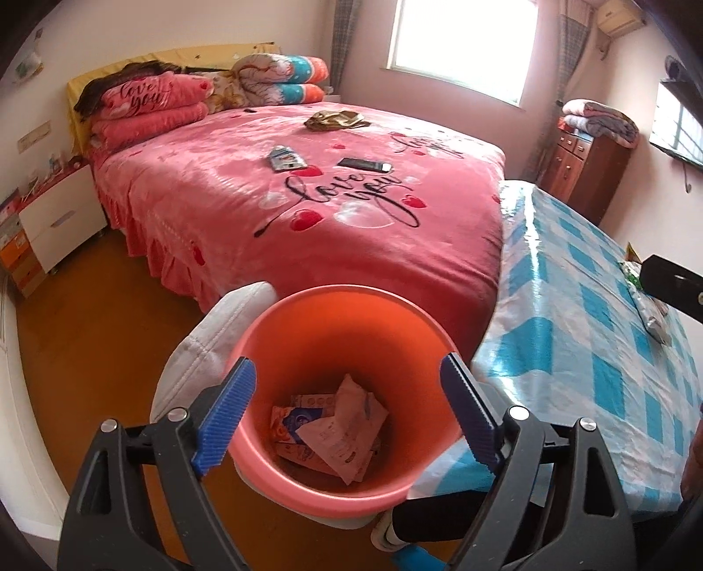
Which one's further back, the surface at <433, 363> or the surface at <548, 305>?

The surface at <433, 363>.

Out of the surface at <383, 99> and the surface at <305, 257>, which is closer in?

The surface at <305, 257>.

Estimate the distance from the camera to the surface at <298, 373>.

Approx. 33.9 cm.

